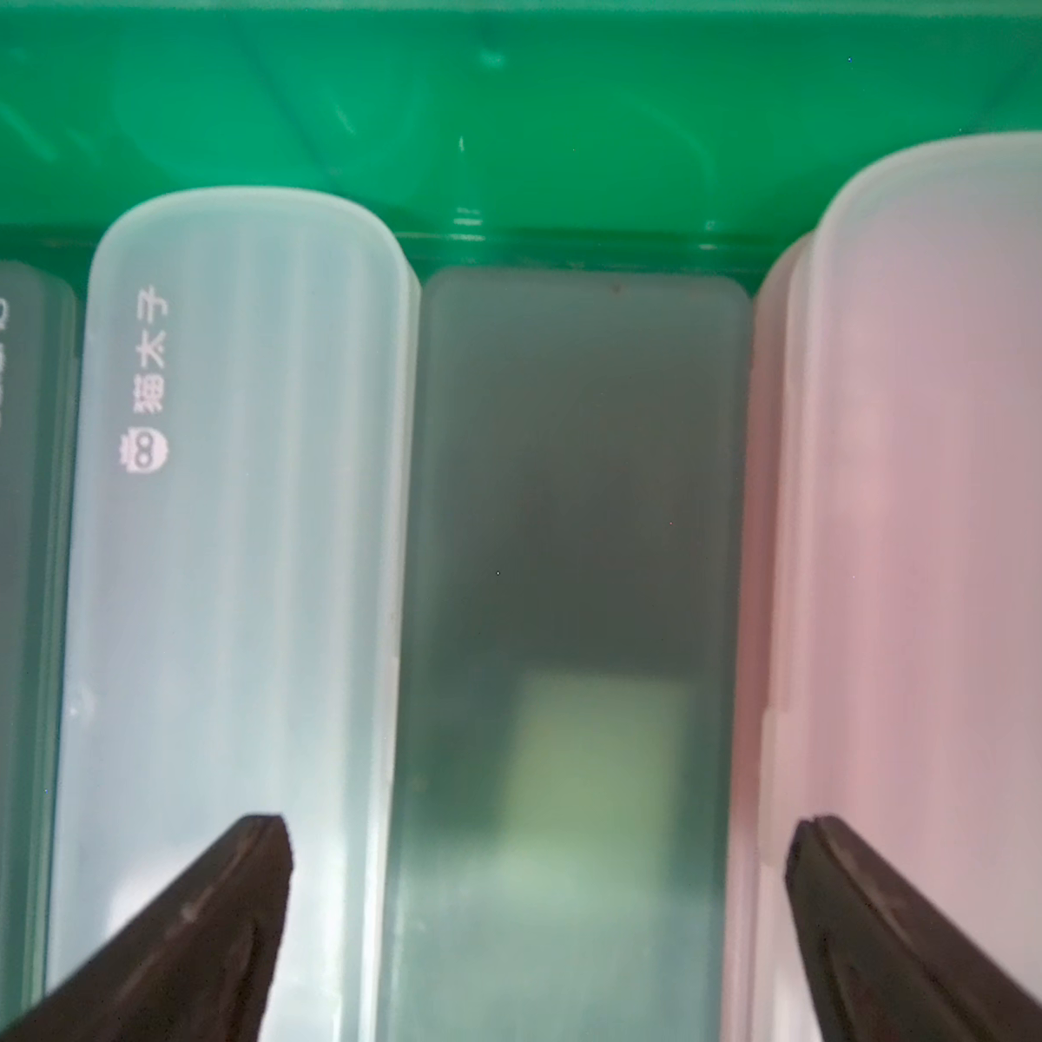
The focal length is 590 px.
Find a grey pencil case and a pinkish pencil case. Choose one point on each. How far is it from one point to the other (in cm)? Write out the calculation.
Grey pencil case: pixel (577, 542), depth ~ 11.9 cm
Pinkish pencil case: pixel (1028, 585), depth ~ 10.3 cm
Difference in the image plane ~ 8.0 cm
Depth difference = 11.9 - 10.3 = 1.6 cm
Total distance = sqrt(difference in the image plane**2 + depth difference**2) = sqrt(8.0**2 + 1.6**2) = 8.2 cm
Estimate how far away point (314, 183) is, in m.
0.131
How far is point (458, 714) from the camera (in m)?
0.119
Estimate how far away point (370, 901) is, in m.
0.119
